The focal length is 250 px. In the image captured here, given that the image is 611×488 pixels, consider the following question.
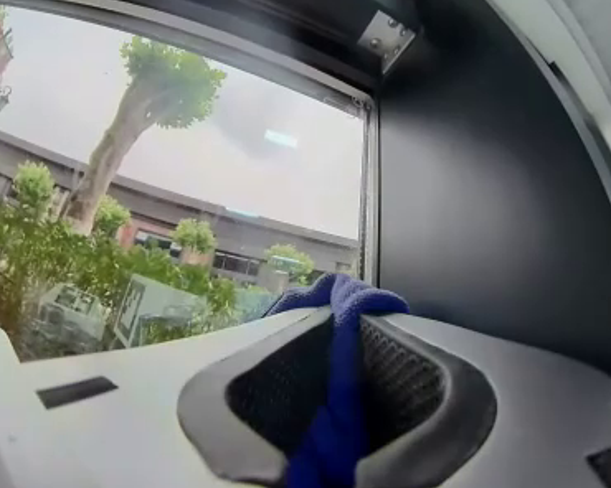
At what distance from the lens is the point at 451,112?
0.116 metres

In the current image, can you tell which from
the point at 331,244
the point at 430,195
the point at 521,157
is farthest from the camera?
the point at 331,244

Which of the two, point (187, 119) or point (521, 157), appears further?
point (187, 119)

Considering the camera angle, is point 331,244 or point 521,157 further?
point 331,244

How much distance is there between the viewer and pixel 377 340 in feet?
0.315

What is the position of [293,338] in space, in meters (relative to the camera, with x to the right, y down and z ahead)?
(-0.005, 0.033, 0.089)

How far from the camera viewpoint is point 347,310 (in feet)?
0.357

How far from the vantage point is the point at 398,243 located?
151mm

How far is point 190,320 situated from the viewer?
14.5cm

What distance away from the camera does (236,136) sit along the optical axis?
0.571ft

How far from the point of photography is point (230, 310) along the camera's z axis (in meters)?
0.152

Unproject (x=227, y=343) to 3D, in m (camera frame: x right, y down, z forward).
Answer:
(-0.026, 0.033, 0.082)

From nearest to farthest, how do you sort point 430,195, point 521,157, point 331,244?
point 521,157 → point 430,195 → point 331,244

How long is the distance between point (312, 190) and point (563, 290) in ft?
0.524

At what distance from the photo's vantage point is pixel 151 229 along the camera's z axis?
5.79 inches

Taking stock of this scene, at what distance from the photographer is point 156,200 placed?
0.492ft

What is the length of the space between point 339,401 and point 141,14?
34.0cm

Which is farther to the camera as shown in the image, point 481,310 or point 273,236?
point 273,236

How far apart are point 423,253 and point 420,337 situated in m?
0.063

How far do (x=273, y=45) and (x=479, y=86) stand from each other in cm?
18.8

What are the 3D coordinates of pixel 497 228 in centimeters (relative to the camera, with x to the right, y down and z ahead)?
(8.1, -0.3, 8.8)

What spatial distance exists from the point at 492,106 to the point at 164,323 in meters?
0.214

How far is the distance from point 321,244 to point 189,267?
8.6 cm
